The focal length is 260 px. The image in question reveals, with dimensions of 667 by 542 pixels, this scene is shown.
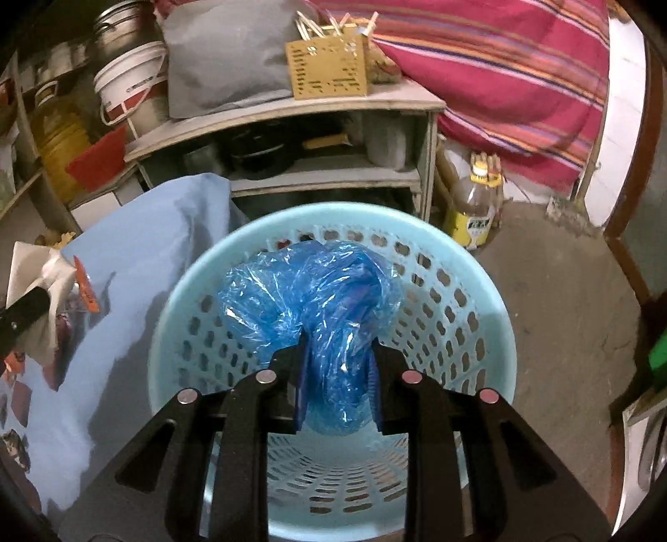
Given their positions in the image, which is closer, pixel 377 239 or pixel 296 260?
pixel 296 260

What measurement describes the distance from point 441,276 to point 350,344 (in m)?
0.13

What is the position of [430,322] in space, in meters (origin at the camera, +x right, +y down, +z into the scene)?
(0.095, 0.055, 0.238)

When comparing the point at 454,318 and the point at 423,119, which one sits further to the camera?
the point at 423,119

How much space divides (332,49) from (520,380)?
3.023 ft

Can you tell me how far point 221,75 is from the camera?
1.454ft

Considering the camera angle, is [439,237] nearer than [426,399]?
No

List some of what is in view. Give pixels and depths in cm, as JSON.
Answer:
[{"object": "light-blue perforated basket", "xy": [479, 333], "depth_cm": 16.1}, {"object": "crumpled blue plastic bag", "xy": [308, 300], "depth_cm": 12.1}]

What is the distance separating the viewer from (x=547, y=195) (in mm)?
935

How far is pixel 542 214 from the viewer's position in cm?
97.0

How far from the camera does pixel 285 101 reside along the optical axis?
0.46 m

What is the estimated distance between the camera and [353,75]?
0.39m

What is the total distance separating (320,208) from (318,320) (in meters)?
0.14

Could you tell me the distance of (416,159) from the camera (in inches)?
21.45

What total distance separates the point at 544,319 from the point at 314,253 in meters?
0.89

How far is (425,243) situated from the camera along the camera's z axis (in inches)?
8.21

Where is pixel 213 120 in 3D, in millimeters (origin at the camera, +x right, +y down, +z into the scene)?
(-265, -322, 461)

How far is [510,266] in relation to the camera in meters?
0.79
